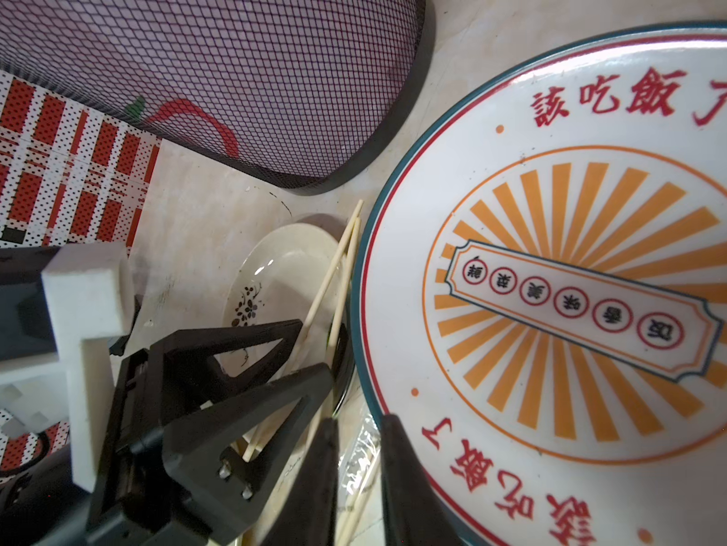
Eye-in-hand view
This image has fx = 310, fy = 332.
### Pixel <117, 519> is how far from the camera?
It's about 11 cm away.

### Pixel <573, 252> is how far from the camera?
It's about 14 cm away.

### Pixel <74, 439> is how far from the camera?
It's about 12 cm away.

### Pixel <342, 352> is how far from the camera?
It's about 20 cm away.

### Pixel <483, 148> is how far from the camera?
It's about 16 cm away.

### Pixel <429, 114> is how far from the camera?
It's about 20 cm away.

